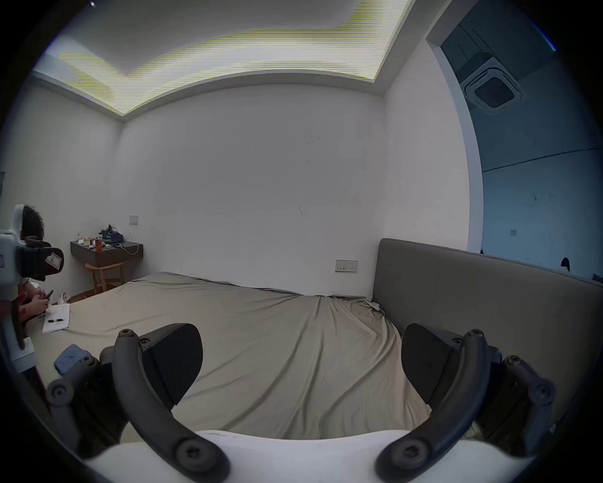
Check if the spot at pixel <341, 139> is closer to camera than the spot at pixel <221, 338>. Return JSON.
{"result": false}

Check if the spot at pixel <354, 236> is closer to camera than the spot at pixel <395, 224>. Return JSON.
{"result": false}

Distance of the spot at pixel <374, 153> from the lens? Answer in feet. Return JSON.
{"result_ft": 4}

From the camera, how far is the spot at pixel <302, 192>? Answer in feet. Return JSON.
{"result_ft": 4}

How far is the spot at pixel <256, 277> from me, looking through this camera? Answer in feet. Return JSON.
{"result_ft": 5}

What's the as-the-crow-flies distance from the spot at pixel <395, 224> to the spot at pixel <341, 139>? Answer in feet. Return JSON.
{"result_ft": 3}

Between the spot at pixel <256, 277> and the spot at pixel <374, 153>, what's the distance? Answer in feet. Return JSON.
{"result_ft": 5}

